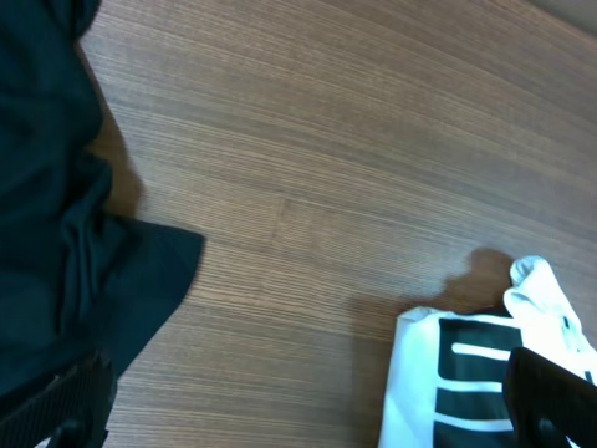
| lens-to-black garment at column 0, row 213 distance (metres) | 0.246 |
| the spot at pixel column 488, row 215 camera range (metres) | 0.401 |
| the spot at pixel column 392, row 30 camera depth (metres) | 0.383 |
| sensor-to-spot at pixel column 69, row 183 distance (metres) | 0.257 |
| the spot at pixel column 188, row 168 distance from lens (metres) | 0.328 |
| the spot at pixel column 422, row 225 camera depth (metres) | 0.381 |
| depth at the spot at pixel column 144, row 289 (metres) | 0.294 |
